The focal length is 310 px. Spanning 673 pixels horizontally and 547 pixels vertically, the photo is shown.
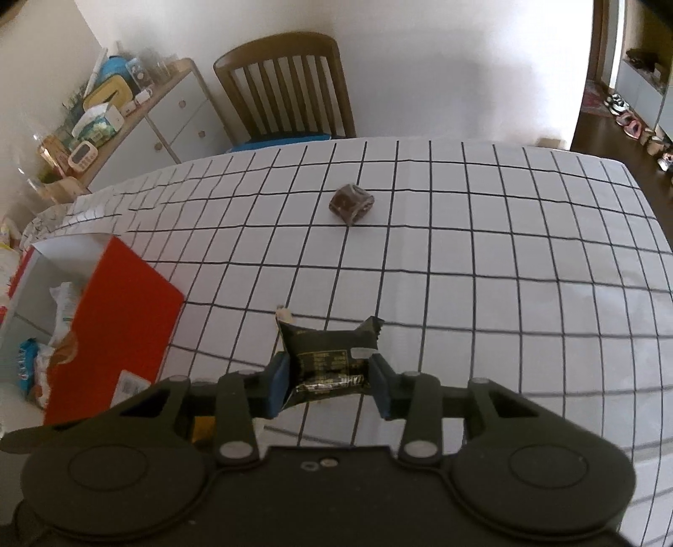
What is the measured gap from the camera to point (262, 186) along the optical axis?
1.106ft

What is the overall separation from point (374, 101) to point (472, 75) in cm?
32.1

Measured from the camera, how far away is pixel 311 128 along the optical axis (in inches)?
35.66

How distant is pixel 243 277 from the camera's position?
0.280 meters

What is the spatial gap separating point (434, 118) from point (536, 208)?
78.5cm

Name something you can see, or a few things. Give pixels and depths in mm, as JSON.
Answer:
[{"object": "small brown wrapped snack", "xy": [351, 204], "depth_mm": 261}, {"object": "wooden chair", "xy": [286, 83], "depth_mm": 808}, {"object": "sideboard", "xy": [139, 122], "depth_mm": 625}, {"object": "tablecloth", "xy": [504, 260], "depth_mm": 224}, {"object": "dark foil snack packet", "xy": [330, 360], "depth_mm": 133}]

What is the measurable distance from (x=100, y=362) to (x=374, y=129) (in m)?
1.009

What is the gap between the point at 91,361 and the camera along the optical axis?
0.182m

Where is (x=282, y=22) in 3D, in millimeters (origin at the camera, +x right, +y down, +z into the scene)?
(-134, -744, 642)

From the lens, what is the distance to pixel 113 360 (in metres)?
0.204

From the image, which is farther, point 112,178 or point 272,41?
point 272,41

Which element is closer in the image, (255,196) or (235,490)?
(235,490)

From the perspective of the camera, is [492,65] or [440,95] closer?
[492,65]

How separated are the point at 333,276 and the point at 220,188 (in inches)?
8.10

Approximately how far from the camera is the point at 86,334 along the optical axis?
0.589 ft

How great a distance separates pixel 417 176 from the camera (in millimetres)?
289

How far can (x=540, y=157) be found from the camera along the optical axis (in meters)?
0.266

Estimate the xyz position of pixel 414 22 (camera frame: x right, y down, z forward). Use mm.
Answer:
(227, -700, 589)
